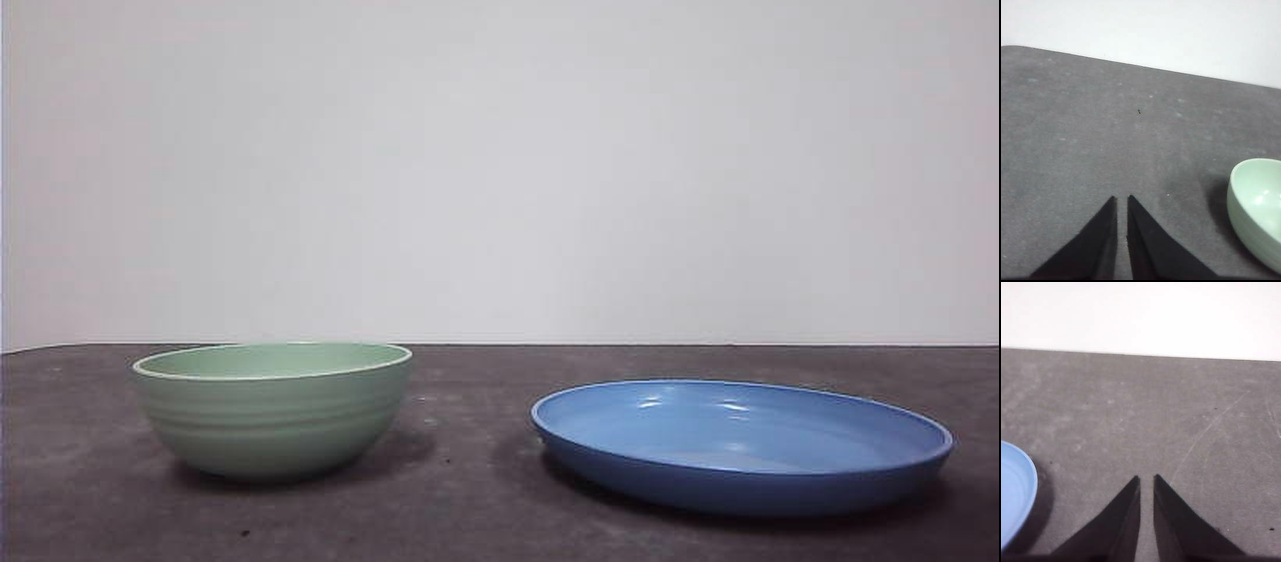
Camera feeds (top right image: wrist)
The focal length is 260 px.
### vertical offset, wrist-cam image, gripper line to the green bowl at 1269,212
Answer in cm.
10.9 centimeters down

### How far must the jaws travel forward to reach the level of the green bowl at 1269,212 (cm)?
~14.6 centimeters

### What left-right shift would put the TCP in line with the green bowl at 1269,212 (cm)?
16.3 centimeters right

